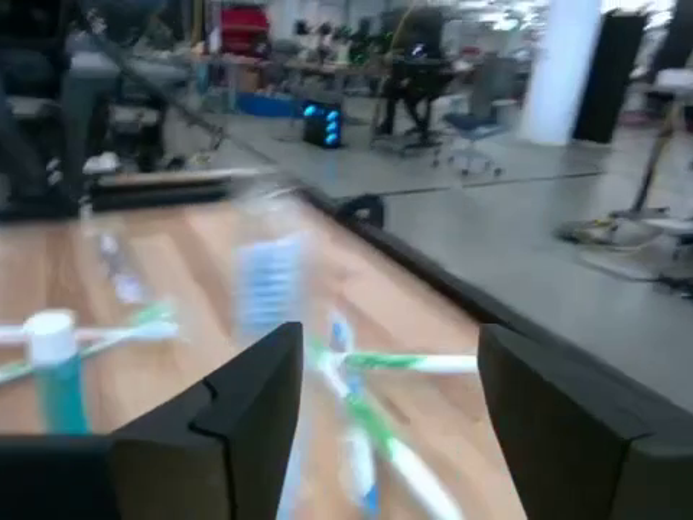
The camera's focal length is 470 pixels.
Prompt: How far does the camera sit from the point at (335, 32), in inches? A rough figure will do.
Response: about 202 inches

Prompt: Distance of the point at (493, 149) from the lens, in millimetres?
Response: about 5597 millimetres

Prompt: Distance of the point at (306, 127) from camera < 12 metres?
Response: yes

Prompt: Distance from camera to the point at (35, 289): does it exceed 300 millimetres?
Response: yes

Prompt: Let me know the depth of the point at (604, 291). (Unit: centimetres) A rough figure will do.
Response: about 251 centimetres

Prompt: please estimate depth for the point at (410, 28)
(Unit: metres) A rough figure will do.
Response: about 4.85 metres

